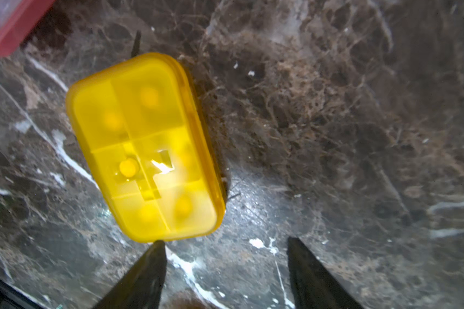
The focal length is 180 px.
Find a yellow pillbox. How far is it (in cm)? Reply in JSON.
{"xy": [145, 146], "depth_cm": 10.0}
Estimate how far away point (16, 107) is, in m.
0.127
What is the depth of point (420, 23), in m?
0.082
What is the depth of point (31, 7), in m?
0.091
